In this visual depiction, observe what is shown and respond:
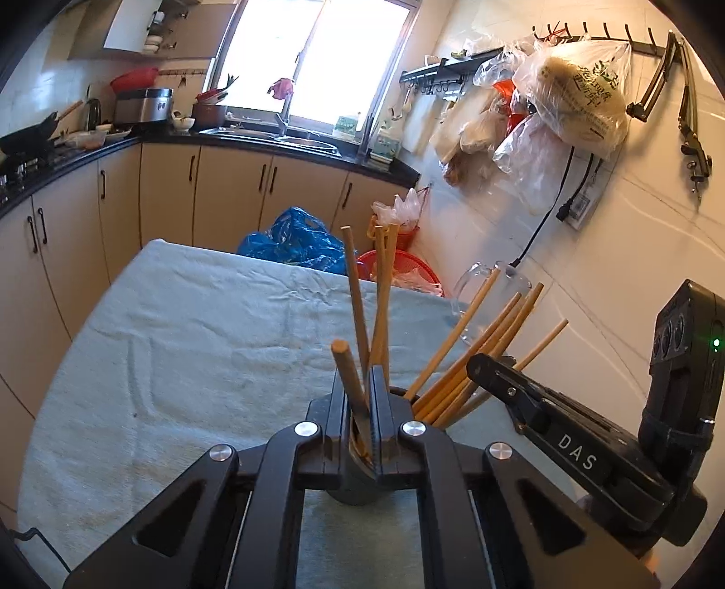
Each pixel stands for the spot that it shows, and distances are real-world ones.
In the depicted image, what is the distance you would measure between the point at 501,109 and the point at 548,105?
282 mm

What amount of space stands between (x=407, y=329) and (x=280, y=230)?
1.849ft

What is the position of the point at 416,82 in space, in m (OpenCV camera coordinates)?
(0.320, -1.250, 1.199)

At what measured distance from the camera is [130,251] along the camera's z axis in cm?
110.8

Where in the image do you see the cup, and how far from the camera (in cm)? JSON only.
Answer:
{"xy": [358, 492], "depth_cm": 19.0}

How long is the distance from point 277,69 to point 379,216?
127.3cm

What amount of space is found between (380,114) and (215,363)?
1.725 metres

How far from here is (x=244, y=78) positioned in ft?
4.065

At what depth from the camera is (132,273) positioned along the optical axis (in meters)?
0.322

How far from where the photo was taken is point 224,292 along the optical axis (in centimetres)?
37.2

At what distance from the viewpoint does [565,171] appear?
473mm

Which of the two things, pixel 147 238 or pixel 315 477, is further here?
pixel 147 238

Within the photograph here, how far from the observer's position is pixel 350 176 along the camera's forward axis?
4.021 feet

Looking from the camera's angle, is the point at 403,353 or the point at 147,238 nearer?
the point at 403,353

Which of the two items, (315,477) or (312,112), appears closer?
(315,477)

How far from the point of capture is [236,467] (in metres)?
0.064

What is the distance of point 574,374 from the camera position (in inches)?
17.25

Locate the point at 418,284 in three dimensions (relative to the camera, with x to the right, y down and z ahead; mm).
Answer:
(189, -57, 897)
